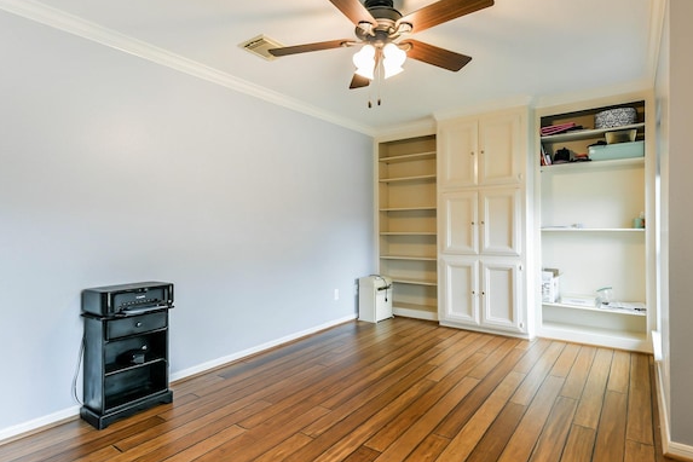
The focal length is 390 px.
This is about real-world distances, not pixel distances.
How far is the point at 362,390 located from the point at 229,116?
2.51m

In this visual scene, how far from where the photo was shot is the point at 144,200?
2.78 m

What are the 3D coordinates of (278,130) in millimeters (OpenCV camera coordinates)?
(-680, -1012, 3850)

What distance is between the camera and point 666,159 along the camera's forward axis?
2079 mm

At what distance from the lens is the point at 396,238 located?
5414mm

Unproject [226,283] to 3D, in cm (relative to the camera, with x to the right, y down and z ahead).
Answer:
(-104, 46, 335)

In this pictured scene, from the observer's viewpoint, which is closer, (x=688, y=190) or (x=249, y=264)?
(x=688, y=190)

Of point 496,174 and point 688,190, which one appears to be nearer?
point 688,190

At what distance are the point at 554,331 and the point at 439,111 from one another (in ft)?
8.69

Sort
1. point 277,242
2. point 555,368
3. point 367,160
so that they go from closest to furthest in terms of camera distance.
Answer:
point 555,368
point 277,242
point 367,160

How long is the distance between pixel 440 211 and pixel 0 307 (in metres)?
3.92

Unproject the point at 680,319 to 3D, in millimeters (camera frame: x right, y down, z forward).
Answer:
(1693, 450, 1988)

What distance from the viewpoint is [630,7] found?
2.31m

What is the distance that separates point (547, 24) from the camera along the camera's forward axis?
8.20ft

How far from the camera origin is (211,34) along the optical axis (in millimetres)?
2599

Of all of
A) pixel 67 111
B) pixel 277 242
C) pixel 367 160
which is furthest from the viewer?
pixel 367 160

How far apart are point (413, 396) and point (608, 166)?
305 centimetres

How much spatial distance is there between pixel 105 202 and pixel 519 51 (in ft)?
10.3

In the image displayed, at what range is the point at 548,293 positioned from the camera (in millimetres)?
4052

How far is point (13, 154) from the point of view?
217 centimetres

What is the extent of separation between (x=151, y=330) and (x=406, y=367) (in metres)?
2.00

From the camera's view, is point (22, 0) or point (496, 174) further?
point (496, 174)

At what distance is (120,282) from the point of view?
2.64m
